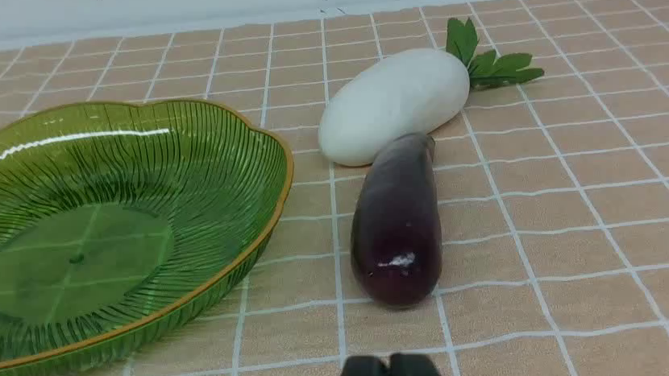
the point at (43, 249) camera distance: 422 millimeters
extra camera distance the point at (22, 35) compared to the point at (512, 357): 442 millimeters
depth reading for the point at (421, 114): 463 millimeters
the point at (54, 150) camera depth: 475 millimeters
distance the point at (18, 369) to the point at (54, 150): 212 millimeters
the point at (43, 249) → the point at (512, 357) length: 269 millimeters
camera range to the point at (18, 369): 293 millimeters
